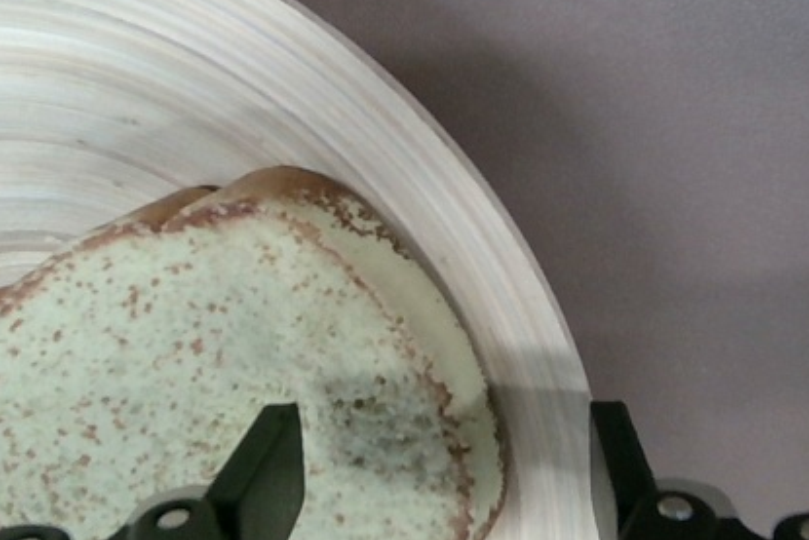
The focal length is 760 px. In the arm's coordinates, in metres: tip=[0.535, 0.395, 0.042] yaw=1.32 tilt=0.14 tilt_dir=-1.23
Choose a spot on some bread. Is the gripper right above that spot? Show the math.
Bread: at (92, 386)
Going straight down, the gripper lands at: (444, 435)
Gap right in the picture ≈ -0.079 m
Gap up in the picture ≈ 0.009 m
Picture right, in the arm's axes = (cos(yaw), sin(yaw)) = (cos(1.32), sin(1.32)) = (0.248, 0.969)
Picture up, in the arm's axes = (-sin(yaw), cos(yaw)) = (-0.969, 0.248)
Move = gap right × picture right + gap up × picture up = -0.079 × (0.248, 0.969) + 0.009 × (-0.969, 0.248) = (-0.028, -0.074) m
Goal = tip + move = (0.535, 0.395) + (-0.028, -0.074) = (0.507, 0.321) m
Distance to move = √((-0.028)² + (-0.074)²) = 0.079 m
Lined up (within 0.02 m)? 0.079 ≥ 0.02, so no
